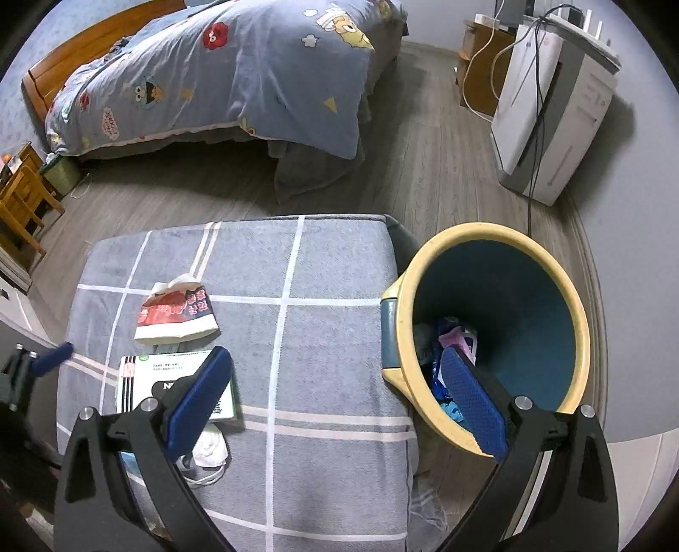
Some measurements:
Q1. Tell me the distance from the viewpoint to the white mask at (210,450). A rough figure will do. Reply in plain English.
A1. From where the picture was taken, the white mask at (210,450) is about 18 cm away.

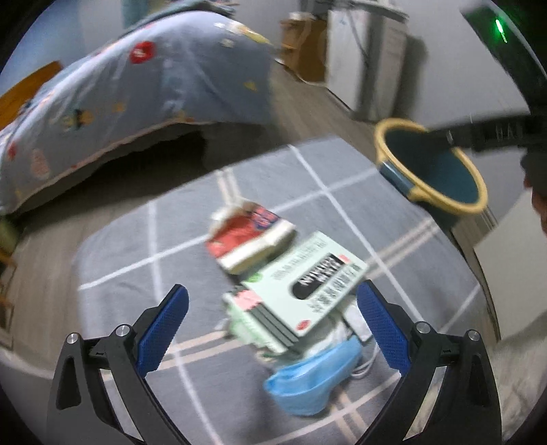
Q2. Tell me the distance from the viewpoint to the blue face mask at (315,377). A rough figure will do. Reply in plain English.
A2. From where the picture was taken, the blue face mask at (315,377) is about 11 cm away.

